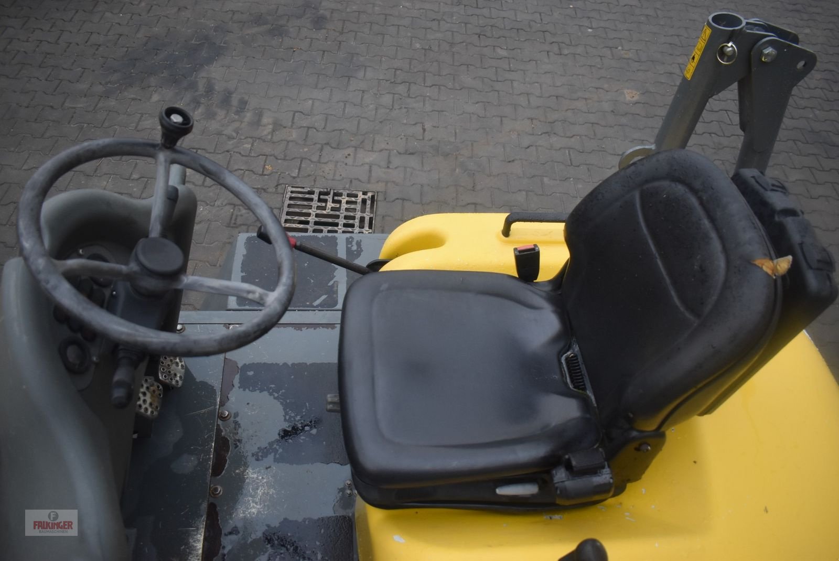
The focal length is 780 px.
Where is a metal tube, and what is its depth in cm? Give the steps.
Location: (699, 81)
Edges: (665, 149), (731, 13)
Apparent size = √((731 - 665)² + (149 - 13)²) = 151 px
True size ≈ 30.8 cm
Distance from the camera = focal length × true size / apparent size = 780 × 30.8 / 151 = 159.1 cm
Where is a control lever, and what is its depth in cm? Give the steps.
Location: (124, 376)
Edges: (118, 408), (129, 347)
Apparent size = √((129 - 118)² + (408 - 347)²) = 62 px
True size ≈ 8.3 cm
Distance from the camera = focal length × true size / apparent size = 780 × 8.3 / 62 = 104.4 cm
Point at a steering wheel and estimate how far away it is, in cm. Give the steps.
Location: (153, 248)
Edges: (25, 188), (284, 311)
Apparent size = √((284 - 25)² + (311 - 188)²) = 287 px
True size ≈ 38.1 cm
Distance from the camera = focal length × true size / apparent size = 780 × 38.1 / 287 = 103.5 cm
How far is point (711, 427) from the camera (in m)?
1.21
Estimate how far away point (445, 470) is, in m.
1.11
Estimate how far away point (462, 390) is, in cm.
122.1
